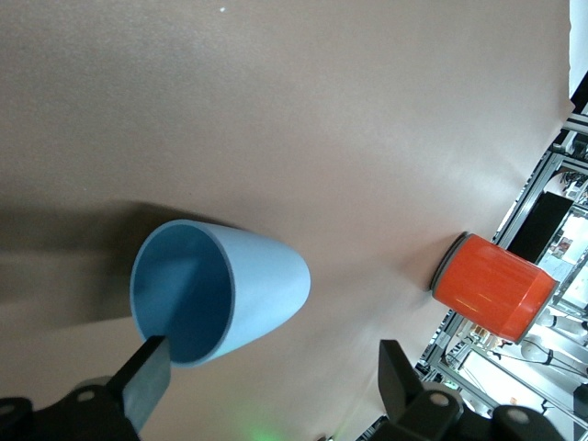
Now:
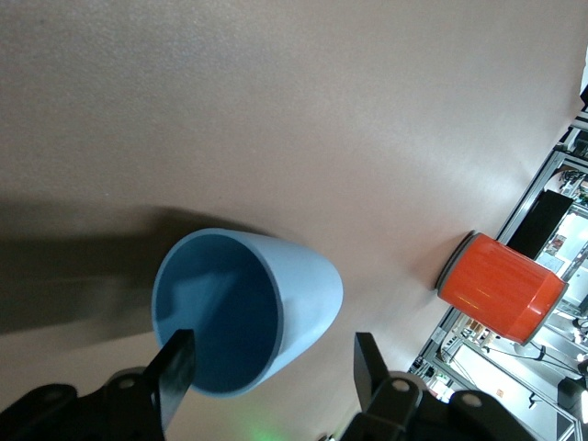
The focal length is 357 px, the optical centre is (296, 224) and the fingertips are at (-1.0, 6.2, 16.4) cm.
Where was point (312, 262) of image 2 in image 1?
[276, 253]
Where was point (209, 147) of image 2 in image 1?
[176, 149]
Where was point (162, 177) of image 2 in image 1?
[134, 175]
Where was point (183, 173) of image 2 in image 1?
[153, 171]
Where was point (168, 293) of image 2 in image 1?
[143, 279]
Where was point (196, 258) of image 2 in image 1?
[168, 246]
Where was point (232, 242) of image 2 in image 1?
[199, 232]
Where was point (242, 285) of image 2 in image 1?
[207, 271]
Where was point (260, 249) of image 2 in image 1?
[221, 239]
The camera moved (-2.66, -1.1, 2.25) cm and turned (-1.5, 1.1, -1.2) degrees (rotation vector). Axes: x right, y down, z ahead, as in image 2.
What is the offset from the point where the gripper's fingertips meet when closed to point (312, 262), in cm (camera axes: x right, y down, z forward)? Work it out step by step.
In image 1: (276, 253)
Lens distortion: small
With the camera's turn undone = (276, 253) rotated by (1.5, -1.1, 1.2) degrees = (269, 243)
Parallax in x = 269 - 312 = -43 px
Pixels from centre = 269 - 296 = -27 px
Depth = (focal length * move right - pixels from centre * move ahead) / parallax = (357 * (-2.66) - (-27) * 2.25) / (-43) = (-949.62 - (-60.75)) / (-43) = -888.87 / (-43) = 20.7 cm
Right of the camera = (x - centre x) * depth / focal length = (312 - 296) * 20.7 / 357 = 0.9 cm
Down from the camera = (y - centre y) * depth / focal length = (262 - 224) * 20.7 / 357 = 2.2 cm
From the fingertips = (right, down, depth) - fingertips = (0.9, 2.2, 20.7) - (-1.0, 6.2, 16.4) = (1.9, -4.0, 4.3) cm
Is that point where the fingertips would close? no
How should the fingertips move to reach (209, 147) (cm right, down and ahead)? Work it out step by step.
In image 1: (176, 149)
Lens distortion: small
With the camera's turn undone = (176, 149) rotated by (1.5, -1.1, 1.2) degrees = (169, 136)
Parallax in x = 169 - 209 = -40 px
Pixels from centre = 169 - 296 = -127 px
Depth = (focal length * move right - pixels from centre * move ahead) / parallax = (357 * (-2.66) - (-127) * 2.25) / (-40) = (-949.62 - (-285.75)) / (-40) = -663.87 / (-40) = 16.6 cm
Right of the camera = (x - centre x) * depth / focal length = (209 - 296) * 16.6 / 357 = -4.0 cm
Down from the camera = (y - centre y) * depth / focal length = (147 - 224) * 16.6 / 357 = -3.6 cm
From the fingertips = (right, down, depth) - fingertips = (-4.0, -3.6, 16.6) - (-1.0, 6.2, 16.4) = (-3.0, -9.8, 0.2) cm
Is that point where the fingertips would close? no
